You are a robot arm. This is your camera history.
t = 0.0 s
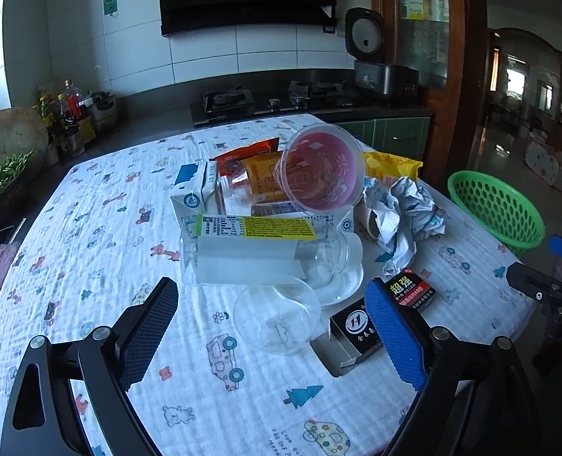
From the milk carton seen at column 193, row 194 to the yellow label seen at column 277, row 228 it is 7.6 cm.
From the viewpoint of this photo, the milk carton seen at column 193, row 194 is 20.2 cm away.
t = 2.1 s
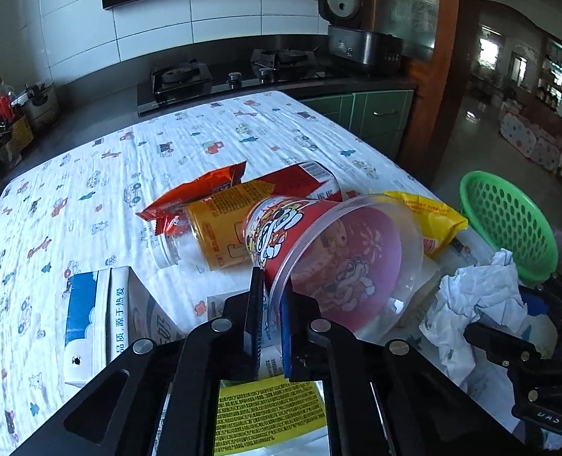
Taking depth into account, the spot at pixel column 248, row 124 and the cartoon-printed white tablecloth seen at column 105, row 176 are 27.9 cm apart.
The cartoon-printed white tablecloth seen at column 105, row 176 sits 34.4 cm from the camera.
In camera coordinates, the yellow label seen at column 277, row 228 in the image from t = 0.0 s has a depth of 21.3 cm.
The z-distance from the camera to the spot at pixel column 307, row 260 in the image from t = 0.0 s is 26.9 cm.
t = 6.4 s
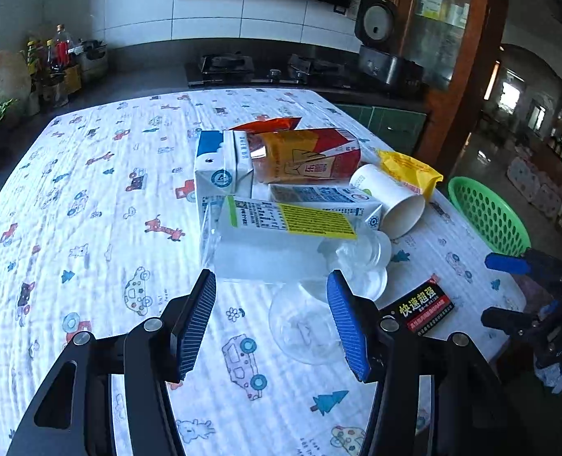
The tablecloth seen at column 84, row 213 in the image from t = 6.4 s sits 24.7 cm from the camera.
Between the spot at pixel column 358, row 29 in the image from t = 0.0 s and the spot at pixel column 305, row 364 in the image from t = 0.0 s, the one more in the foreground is the spot at pixel column 305, row 364 in the image from t = 0.0 s.
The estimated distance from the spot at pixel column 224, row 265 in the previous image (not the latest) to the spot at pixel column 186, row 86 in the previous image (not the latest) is 72.2 cm.
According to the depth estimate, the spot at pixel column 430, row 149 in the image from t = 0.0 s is 113.3 cm from the camera.
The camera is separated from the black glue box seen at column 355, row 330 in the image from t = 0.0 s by 19.4 cm.
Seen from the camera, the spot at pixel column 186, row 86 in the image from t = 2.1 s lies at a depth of 68.5 cm.
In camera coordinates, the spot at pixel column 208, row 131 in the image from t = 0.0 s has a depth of 65.9 cm.
